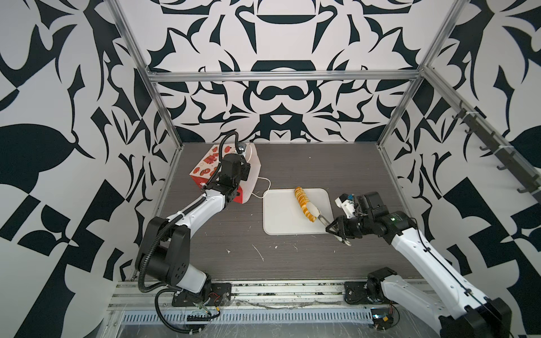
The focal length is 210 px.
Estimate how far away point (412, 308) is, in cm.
53.6
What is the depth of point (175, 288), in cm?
75.9
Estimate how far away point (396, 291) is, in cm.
58.9
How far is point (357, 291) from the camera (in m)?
0.752
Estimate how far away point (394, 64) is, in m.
0.933
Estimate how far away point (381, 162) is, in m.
1.186
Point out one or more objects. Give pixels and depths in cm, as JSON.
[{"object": "small electronics board with wires", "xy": [383, 318], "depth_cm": 71.1}]
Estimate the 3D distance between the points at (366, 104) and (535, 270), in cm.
81.7
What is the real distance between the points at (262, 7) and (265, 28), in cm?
7.1
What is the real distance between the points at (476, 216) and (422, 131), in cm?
40.4
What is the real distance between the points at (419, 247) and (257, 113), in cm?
88.8
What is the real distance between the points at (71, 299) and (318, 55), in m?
1.166
